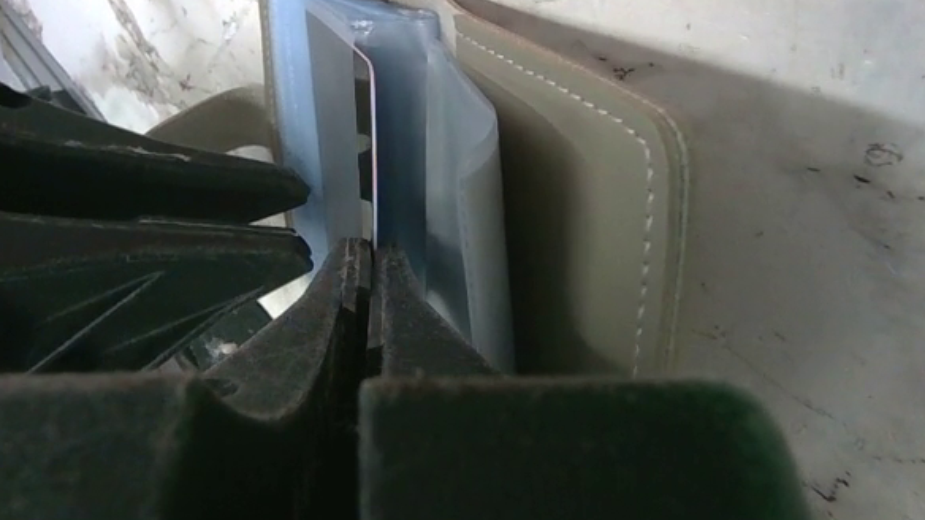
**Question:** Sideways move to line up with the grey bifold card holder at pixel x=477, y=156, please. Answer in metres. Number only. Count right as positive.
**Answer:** 0.020

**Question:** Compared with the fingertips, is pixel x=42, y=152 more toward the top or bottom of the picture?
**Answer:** top

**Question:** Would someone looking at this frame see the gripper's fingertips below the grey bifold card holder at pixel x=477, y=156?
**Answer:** yes

